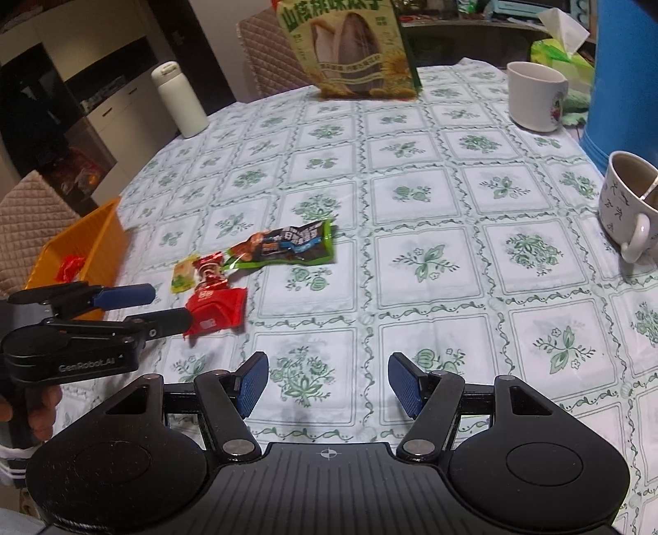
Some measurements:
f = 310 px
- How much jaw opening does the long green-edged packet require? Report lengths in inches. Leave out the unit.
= 1.2
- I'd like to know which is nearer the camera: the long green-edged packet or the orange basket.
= long green-edged packet
